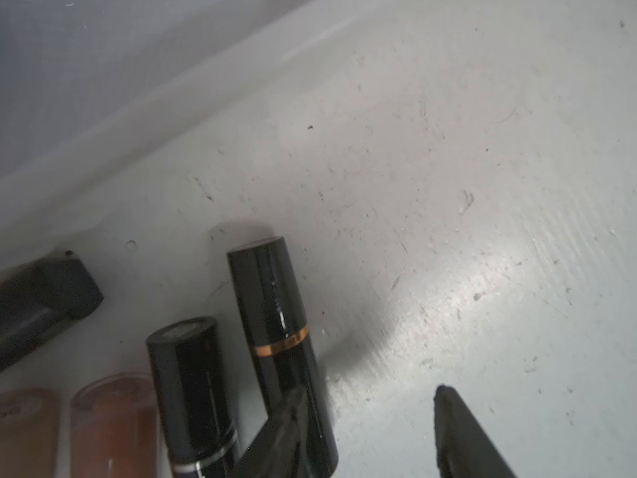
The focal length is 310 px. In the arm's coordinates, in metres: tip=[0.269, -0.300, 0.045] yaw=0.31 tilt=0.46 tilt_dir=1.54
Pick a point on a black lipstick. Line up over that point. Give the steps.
Black lipstick: pixel (282, 343)
Spot straight below the gripper: (342, 350)
Offset right in the picture ≈ -0.023 m
Offset up in the picture ≈ 0.011 m
Picture right, in the arm's axes = (cos(yaw), sin(yaw)) = (cos(0.31), sin(0.31)) = (0.952, 0.305)
Picture up, in the arm's axes = (-sin(yaw), cos(yaw)) = (-0.305, 0.952)
Move = offset right × picture right + offset up × picture up = -0.023 × (0.952, 0.305) + 0.011 × (-0.305, 0.952) = (-0.025, 0.003) m
Goal = tip + move = (0.269, -0.300) + (-0.025, 0.003) = (0.244, -0.297) m
Distance to move = √((-0.025)² + 0.003²) = 0.025 m
Lined up already (within 0.02 m)? 0.025 ≥ 0.02, so no
